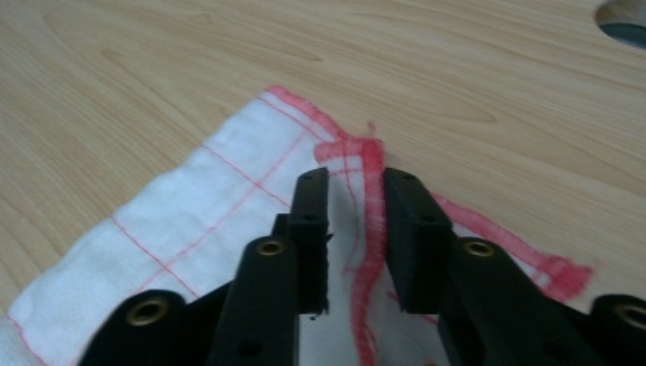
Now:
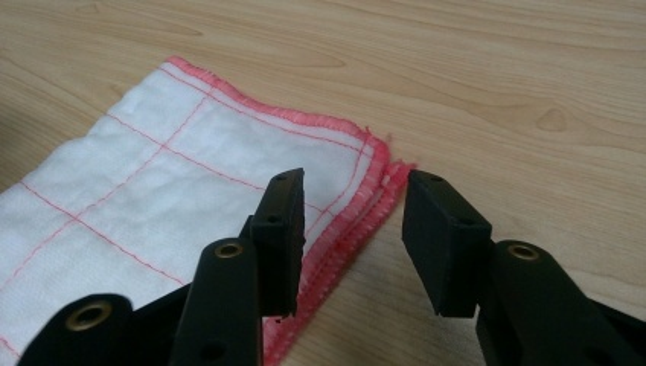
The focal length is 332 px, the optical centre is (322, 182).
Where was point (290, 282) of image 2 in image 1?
on the gripper
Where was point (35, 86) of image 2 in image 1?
[145, 98]
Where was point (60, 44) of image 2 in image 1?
[172, 55]
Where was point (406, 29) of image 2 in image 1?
[573, 83]
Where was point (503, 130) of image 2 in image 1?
out of view
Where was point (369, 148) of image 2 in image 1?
moved
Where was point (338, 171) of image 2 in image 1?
hidden
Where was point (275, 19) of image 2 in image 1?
[405, 51]
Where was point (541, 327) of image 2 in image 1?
on the gripper
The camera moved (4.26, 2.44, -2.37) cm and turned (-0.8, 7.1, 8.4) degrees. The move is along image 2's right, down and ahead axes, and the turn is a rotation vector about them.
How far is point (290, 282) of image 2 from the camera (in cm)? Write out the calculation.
Same point in image 1: it moves with the camera, so can't triangulate
Depth by eye ≈ 7.5 cm
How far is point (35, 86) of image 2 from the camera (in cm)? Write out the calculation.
Same point in image 1: (145, 98)
Lens distortion: small
With the camera's turn undone = (145, 98) rotated by (0.8, -7.1, -8.4) degrees = (75, 118)
Disparity in x = 75 - 35 = 40 px
Pixels from centre = 75 - 322 = -247 px
Depth = (focal length × move right - pixels from centre × move ahead) / disparity = (332 × 4.26 - (-247) × (-2.37)) / 40 = (1414.32 - 585.39) / 40 = 828.93 / 40 = 20.7 cm
